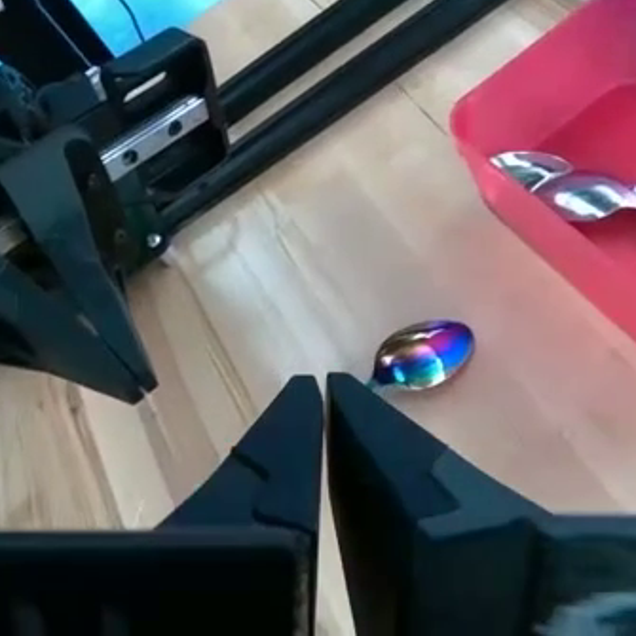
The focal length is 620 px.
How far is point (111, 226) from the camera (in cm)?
20.4
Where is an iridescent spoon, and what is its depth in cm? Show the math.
Location: (426, 352)
Opposite edges: (375, 362), (473, 348)
Size in the image = sqrt((473 - 375)^2 + (362 - 348)^2) = 99 px
Actual size ≈ 4.9 cm
Distance from the camera = focal length * actual size / size in the image = 620 * 4.9 / 99 = 30.7 cm
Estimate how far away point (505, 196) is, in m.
0.30
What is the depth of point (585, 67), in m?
0.32
